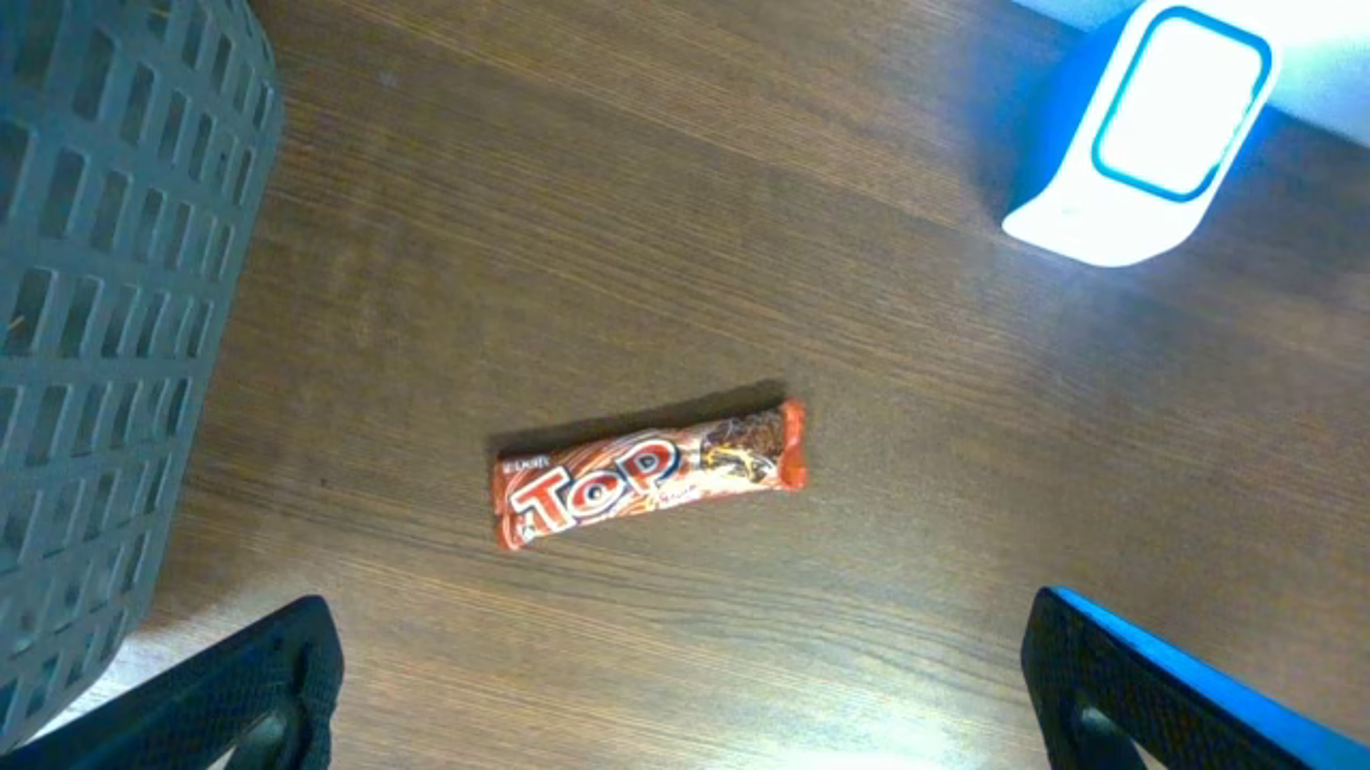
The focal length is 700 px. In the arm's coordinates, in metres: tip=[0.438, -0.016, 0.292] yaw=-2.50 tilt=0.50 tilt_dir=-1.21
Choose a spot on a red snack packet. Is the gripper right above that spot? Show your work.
Red snack packet: at (634, 473)
Where the gripper would land: (605, 460)
Offset right in the image ≈ 0.016 m
Offset up in the image ≈ -0.007 m
Image right, in the arm's axes = (cos(yaw), sin(yaw)) = (cos(-2.50), sin(-2.50)) = (-0.801, -0.598)
Image up, in the arm's axes = (-sin(yaw), cos(yaw)) = (0.598, -0.801)
Move = offset right · image right + offset up · image up = 0.016 · (-0.801, -0.598) + (-0.007) · (0.598, -0.801) = (-0.017, -0.004) m
New position = tip + move = (0.438, -0.016) + (-0.017, -0.004) = (0.421, -0.020) m
Distance to move = √((-0.017)² + (-0.004)²) = 0.017 m
Lined up (within 0.02 m)? 0.017 < 0.02, so yes
